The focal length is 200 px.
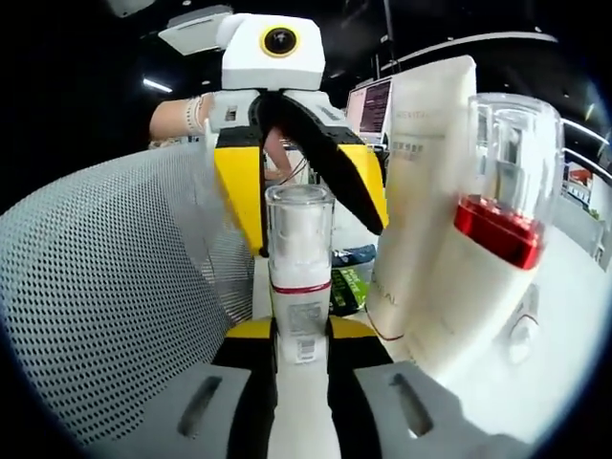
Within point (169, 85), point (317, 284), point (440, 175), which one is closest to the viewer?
point (440, 175)

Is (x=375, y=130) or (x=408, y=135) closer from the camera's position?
(x=408, y=135)

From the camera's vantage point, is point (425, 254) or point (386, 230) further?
point (386, 230)

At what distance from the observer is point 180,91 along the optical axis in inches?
118.02

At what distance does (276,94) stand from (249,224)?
0.11m

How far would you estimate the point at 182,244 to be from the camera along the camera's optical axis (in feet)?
0.58

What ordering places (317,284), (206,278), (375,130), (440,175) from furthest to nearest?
(375,130), (206,278), (317,284), (440,175)

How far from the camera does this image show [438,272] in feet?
0.22

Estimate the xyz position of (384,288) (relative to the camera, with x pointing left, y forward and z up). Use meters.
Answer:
(-0.045, 0.103, -0.033)

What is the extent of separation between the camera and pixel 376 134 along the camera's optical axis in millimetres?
556

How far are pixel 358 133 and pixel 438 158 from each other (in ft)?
2.30

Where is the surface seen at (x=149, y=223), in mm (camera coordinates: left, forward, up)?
(141, 143, 5)

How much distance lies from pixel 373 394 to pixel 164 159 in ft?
0.89

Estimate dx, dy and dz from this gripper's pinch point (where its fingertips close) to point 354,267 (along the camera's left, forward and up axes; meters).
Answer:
(-0.046, 0.099, 0.010)

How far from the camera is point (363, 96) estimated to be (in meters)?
0.62

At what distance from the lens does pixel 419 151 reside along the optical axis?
0.244 feet

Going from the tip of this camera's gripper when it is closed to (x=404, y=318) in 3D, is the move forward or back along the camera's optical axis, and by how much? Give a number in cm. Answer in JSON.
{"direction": "back", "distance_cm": 3.7}

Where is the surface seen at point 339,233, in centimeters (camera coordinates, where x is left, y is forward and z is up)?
(-5.5, 31.2, -0.8)

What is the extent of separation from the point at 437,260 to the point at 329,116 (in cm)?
10.3

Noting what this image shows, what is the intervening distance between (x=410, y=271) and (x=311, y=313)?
52mm

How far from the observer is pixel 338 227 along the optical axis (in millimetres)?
334

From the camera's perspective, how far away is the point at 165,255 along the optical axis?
148mm

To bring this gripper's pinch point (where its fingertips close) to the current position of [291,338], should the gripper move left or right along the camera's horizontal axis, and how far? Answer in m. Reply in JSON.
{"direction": "left", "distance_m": 0.019}

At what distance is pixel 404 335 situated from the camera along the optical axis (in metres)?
0.09

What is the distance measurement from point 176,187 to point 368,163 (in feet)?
0.69

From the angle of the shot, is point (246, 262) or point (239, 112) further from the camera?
point (246, 262)

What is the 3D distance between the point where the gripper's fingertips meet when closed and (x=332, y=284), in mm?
72
